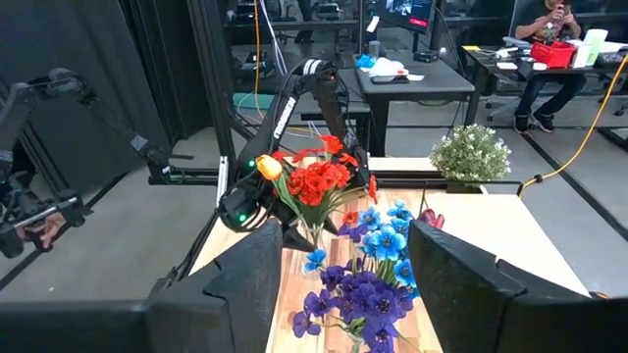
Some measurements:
distance from camera to the point at (576,210)?
a) 4.40 m
b) 2.08 m
c) 3.03 m
d) 1.43 m
b)
Check the photo: how much farther is the point at (243,153) than the point at (95,337)?
a) 1.07 m
b) 0.61 m
b)
how about the point at (43,144), is it farther than 1 m from the camera
a) No
b) Yes
b)
Tell me whether the point at (136,33) is closer to the camera than the point at (291,277).
a) No
b) Yes
a)
Estimate depth: the point at (569,171).
a) 5.05 m
b) 2.46 m
b)
Tell me the distance between the point at (291,277) and the point at (243,153).
a) 0.15 m
b) 0.07 m
c) 0.29 m
d) 0.58 m
c)
